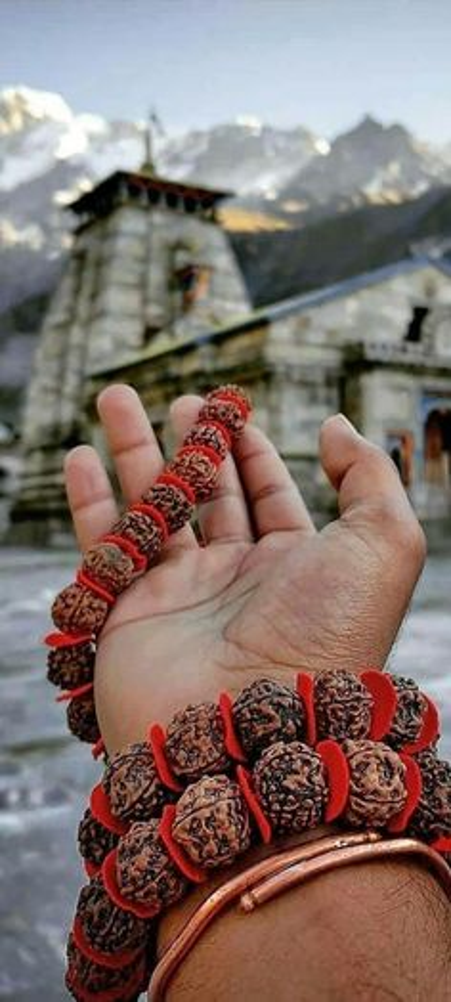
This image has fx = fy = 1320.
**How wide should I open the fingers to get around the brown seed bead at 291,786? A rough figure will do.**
around 23 millimeters

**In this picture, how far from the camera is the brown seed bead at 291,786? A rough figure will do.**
around 338 millimeters

